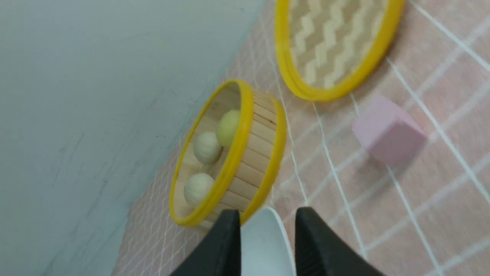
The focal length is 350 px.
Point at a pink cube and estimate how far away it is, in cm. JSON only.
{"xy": [390, 135], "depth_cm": 25.5}
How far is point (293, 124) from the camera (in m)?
0.444
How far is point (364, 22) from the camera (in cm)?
35.5
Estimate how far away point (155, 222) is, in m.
0.816
